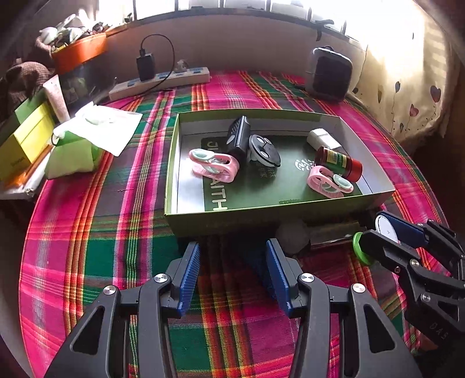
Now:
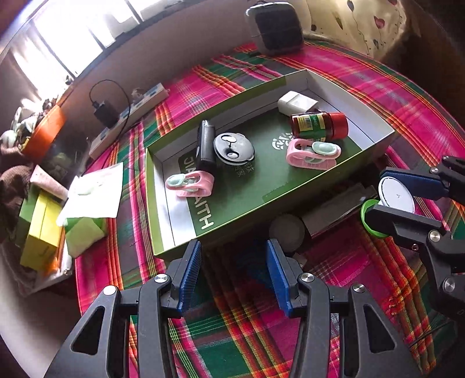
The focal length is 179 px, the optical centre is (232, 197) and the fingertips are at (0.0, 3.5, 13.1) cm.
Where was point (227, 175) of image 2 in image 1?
[248, 172]
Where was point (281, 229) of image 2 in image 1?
[289, 231]
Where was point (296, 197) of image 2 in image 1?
[307, 211]
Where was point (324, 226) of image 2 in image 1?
[323, 242]
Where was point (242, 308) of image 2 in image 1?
[225, 295]
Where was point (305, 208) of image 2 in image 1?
[311, 223]
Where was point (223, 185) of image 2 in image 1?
[243, 179]
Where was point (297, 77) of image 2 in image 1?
[330, 120]
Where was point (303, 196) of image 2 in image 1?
[313, 213]
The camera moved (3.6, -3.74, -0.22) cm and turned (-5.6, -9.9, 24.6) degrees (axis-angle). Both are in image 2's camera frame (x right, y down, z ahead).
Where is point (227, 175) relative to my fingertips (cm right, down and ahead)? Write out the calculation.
Match in image 1: (248, 172)
Lens distortion: small
With the camera's turn undone = (248, 172) rotated by (5.6, 9.9, -24.6) degrees = (263, 142)
Shift in x = 263 - 227 = 36 px
Pixels from centre = 263 - 232 = 31 px
Depth = (focal length * move right - pixels from centre * move ahead) / shift = (179 * 3.6 - 31 * (-0.22)) / 36 = (644.4 - (-6.82)) / 36 = 651.22 / 36 = 18.1 cm
Right of the camera = (x - centre x) * depth / focal length = (227 - 232) * 18.1 / 179 = -0.5 cm
Down from the camera = (y - centre y) * depth / focal length = (175 - 197) * 18.1 / 179 = -2.2 cm
From the fingertips = (right, down, depth) - fingertips = (-0.5, -2.2, 18.1) - (0.0, 3.5, 13.1) = (-0.5, -5.7, 5.0) cm
Between the fingers? no
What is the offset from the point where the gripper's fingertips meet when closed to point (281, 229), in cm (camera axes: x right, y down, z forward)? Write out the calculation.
Match in image 1: (289, 231)
Lens distortion: small
With the camera's turn undone = (289, 231) rotated by (5.6, 9.9, -24.6) degrees = (330, 180)
Shift in x = 330 - 281 = 49 px
Pixels from centre = 330 - 232 = 98 px
Depth = (focal length * move right - pixels from centre * move ahead) / shift = (179 * 3.6 - 98 * (-0.22)) / 49 = (644.4 - (-21.56)) / 49 = 665.96 / 49 = 13.6 cm
Right of the camera ≈ 3.9 cm
Down from the camera ≈ 2.5 cm
From the fingertips = (right, down, depth) - fingertips = (3.9, 2.5, 13.6) - (0.0, 3.5, 13.1) = (3.9, -1.0, 0.5) cm
Between the fingers? maybe
